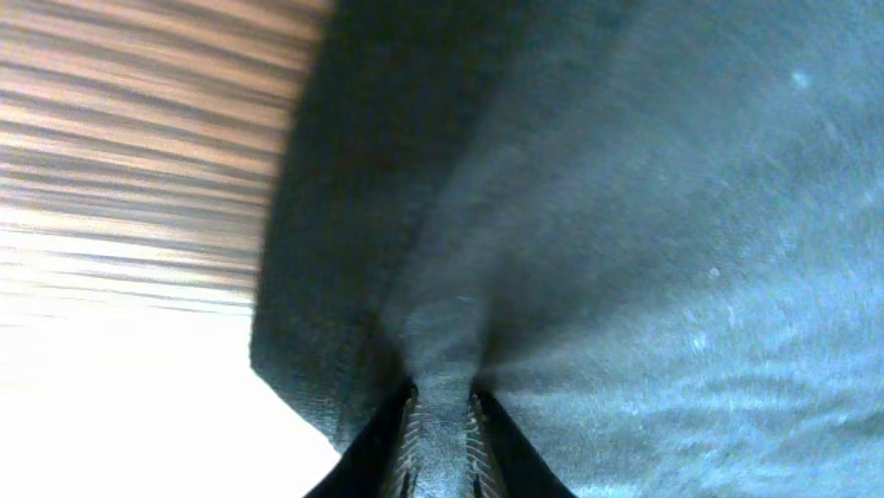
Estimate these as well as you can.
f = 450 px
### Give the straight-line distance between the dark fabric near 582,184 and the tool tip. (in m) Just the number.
0.056

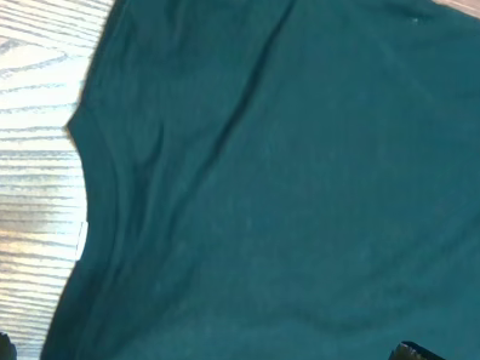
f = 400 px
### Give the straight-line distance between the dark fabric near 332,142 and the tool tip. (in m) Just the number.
0.264

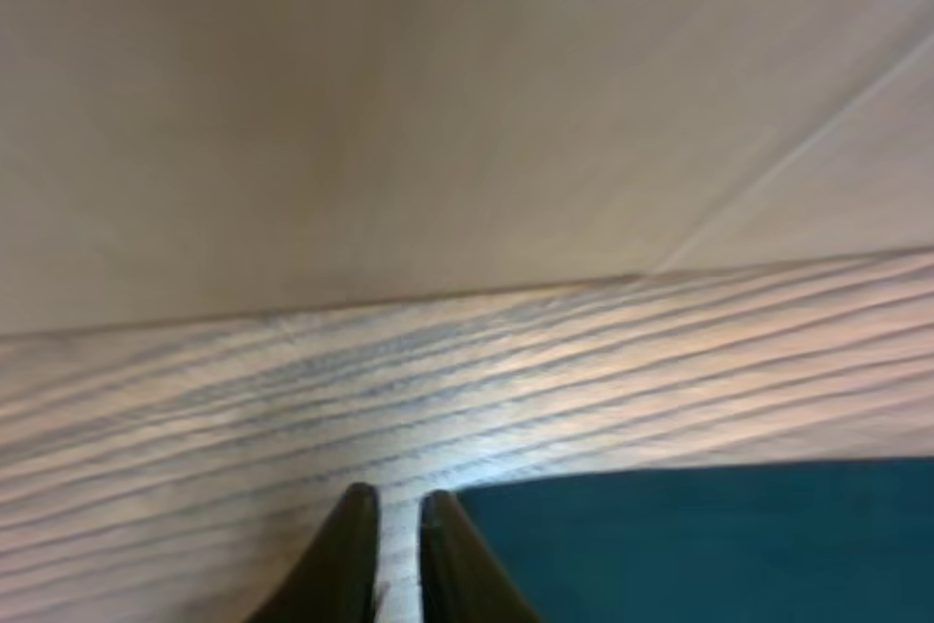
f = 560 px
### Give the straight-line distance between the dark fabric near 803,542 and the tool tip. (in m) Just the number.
0.133

